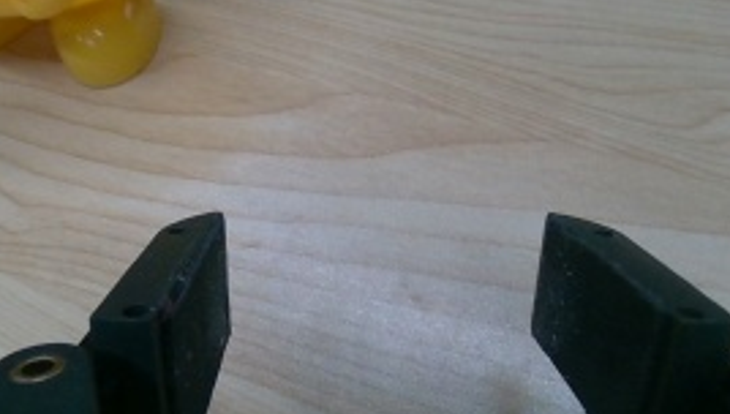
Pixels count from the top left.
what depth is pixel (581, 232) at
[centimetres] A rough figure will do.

The depth is 9cm.

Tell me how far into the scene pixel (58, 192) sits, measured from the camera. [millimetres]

The camera is 157mm from pixel (58, 192).

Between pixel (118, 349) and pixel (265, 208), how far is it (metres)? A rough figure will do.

Around 0.08m.

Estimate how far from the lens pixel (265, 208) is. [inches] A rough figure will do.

Somewhere near 6in.

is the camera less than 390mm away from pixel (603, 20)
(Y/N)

Y

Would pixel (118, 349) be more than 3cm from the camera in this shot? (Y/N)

Y

